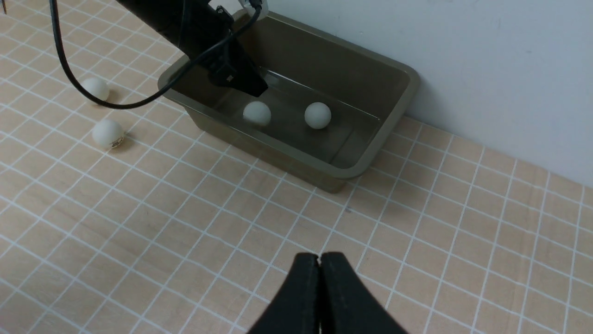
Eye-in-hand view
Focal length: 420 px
Q1. For the log: distance between the point at (439, 89) and the point at (500, 271)?
a: 10.3 in b: 27.9 in c: 16.9 in
A1. a

Q2. For the log: distance between the point at (130, 129) and the point at (285, 28)?
a: 10.8 in b: 6.6 in c: 2.5 in d: 4.0 in
A2. a

Q3. For the log: distance between the point at (224, 62) and the point at (493, 16)?
a: 37.6 in b: 65.3 in c: 21.7 in d: 12.5 in
A3. d

